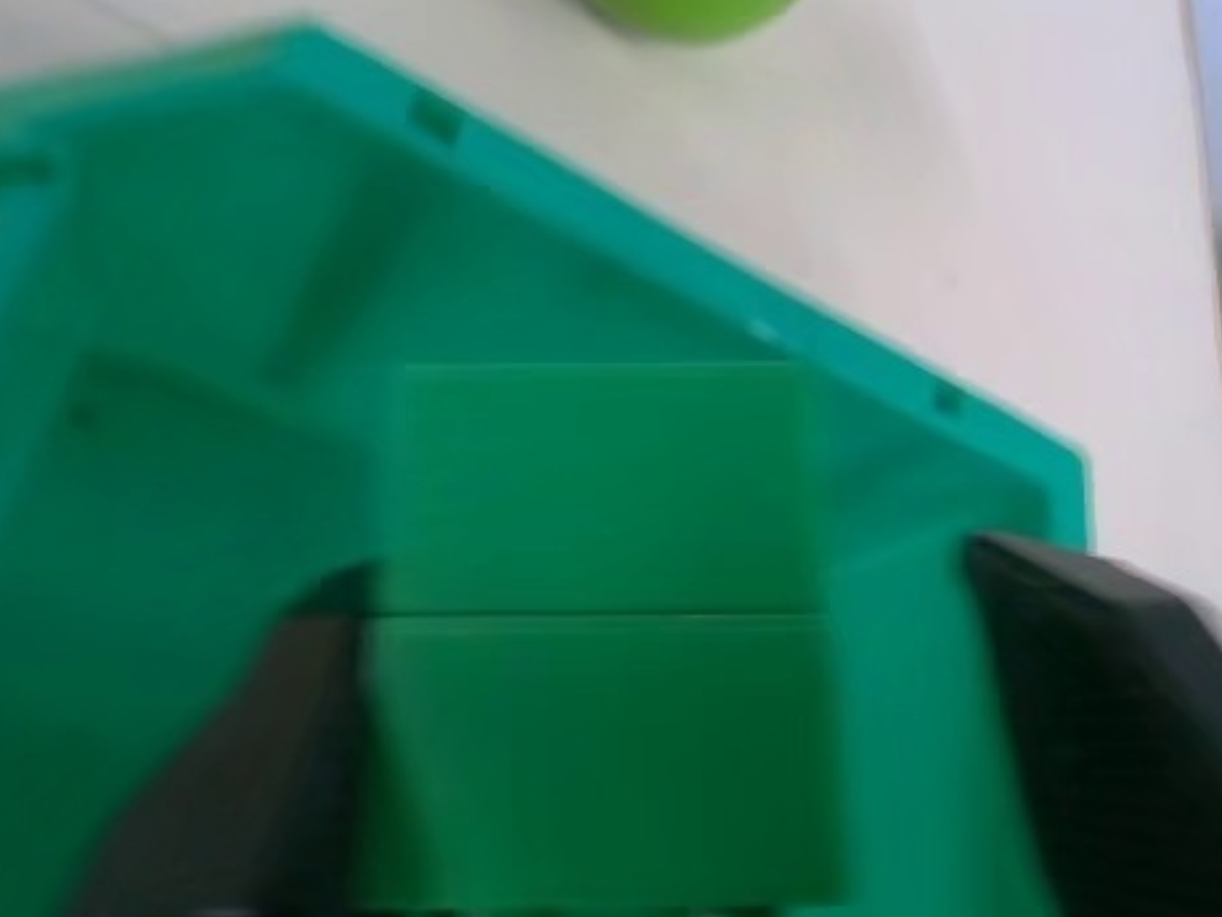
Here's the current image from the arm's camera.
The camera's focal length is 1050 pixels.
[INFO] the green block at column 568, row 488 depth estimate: 8.4 cm
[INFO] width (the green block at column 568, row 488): 2.0 cm
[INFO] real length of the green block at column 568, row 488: 3.4 cm
